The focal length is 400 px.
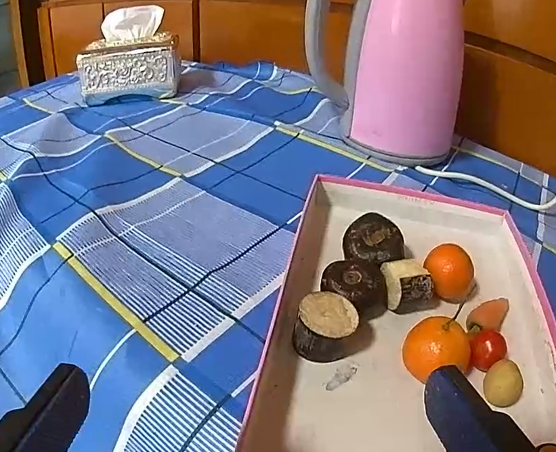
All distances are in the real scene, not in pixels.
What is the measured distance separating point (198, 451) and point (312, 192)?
0.708 ft

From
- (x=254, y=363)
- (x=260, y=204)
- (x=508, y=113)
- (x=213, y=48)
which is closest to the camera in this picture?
(x=254, y=363)

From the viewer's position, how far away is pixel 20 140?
18.97 inches

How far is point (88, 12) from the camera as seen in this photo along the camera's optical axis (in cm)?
95.9

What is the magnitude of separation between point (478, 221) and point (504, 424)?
0.293 metres

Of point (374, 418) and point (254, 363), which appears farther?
point (254, 363)

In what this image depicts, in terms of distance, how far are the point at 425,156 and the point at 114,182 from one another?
1.105 feet

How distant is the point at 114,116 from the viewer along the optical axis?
546 mm

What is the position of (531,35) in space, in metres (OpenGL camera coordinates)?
(0.348, 0.263, -0.427)

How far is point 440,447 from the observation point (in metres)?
0.178

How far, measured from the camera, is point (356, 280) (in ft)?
0.818

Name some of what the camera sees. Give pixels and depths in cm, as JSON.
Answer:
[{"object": "silver tissue box", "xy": [128, 72], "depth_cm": 58.0}, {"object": "pink-rimmed shallow tray", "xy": [548, 315], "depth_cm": 22.5}, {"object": "pink electric kettle", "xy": [397, 52], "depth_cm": 37.9}]

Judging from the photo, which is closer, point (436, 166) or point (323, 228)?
point (323, 228)

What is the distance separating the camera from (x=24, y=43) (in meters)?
1.462

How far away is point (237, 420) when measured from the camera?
19.0 centimetres

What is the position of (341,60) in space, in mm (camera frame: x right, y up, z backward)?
(107, 272, -620)

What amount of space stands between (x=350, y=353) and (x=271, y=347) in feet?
0.177

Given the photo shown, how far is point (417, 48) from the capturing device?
37.3 cm
